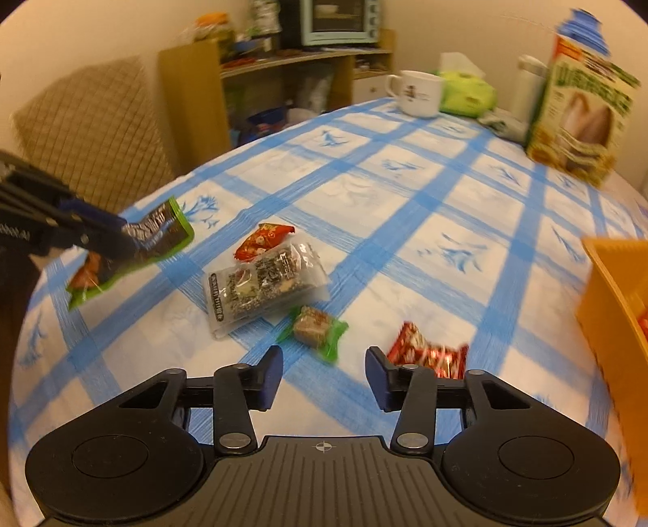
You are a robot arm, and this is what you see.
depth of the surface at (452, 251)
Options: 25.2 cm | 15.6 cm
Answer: 25.2 cm
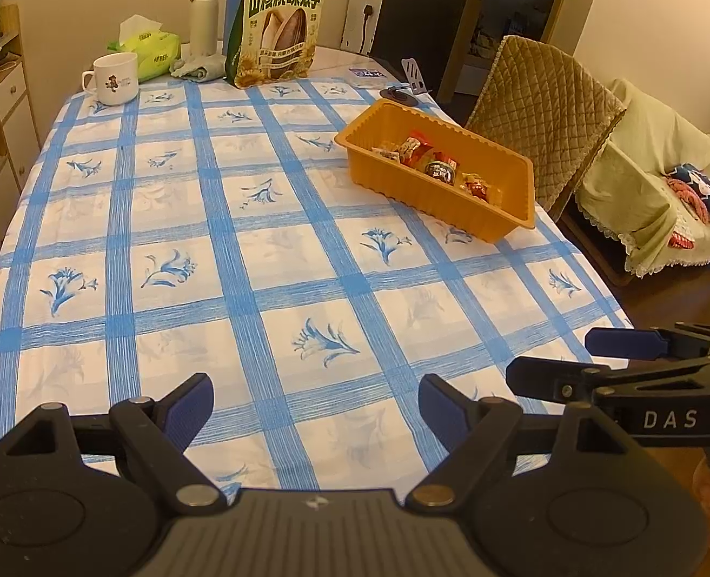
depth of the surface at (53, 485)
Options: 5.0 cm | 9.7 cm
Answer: 5.0 cm
